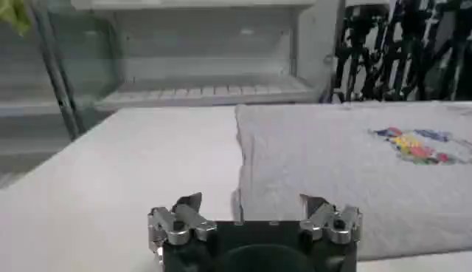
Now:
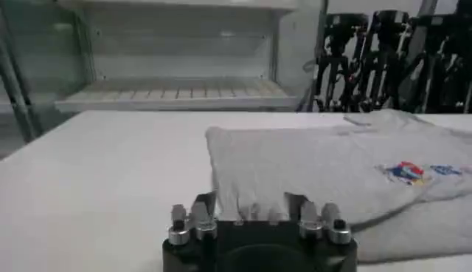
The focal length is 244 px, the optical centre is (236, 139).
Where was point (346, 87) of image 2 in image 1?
[368, 78]
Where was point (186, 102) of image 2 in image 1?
[210, 99]
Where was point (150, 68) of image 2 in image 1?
[175, 68]
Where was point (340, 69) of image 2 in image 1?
[361, 60]
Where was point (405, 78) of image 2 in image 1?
[433, 67]
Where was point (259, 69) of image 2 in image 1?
[279, 65]
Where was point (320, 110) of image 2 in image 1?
[341, 101]
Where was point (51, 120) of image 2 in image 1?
[92, 119]
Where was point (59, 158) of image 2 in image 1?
[108, 148]
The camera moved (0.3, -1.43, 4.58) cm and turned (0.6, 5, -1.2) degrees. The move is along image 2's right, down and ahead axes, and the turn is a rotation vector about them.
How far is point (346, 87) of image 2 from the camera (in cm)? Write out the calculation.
In image 1: (368, 78)
Lens distortion: small
With the camera's turn undone = (368, 78) rotated by (-0.6, -5, 1.2) degrees = (343, 86)
Parallax in x = 343 − 346 = -3 px, too small to triangulate
Depth by eye ≈ 104.4 cm
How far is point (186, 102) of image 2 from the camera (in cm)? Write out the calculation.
In image 1: (210, 99)
Lens distortion: small
With the camera's turn undone = (210, 99) rotated by (-0.6, -5, 1.2) degrees = (189, 100)
Parallax in x = 189 − 186 = 3 px, too small to triangulate
Depth by eye ≈ 93.3 cm
